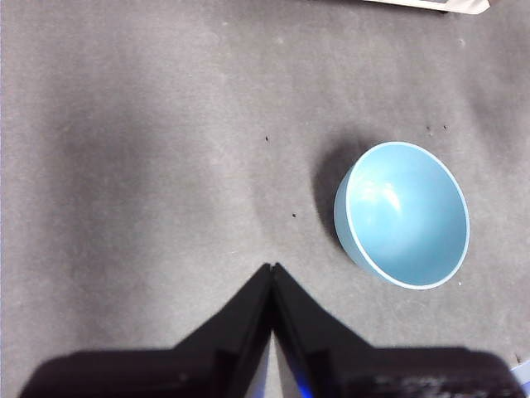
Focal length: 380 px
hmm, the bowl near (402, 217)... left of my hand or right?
right
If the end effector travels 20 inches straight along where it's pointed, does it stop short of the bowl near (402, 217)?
no
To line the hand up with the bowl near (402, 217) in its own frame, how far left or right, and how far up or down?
right: 4.8 inches / down: 2.7 inches
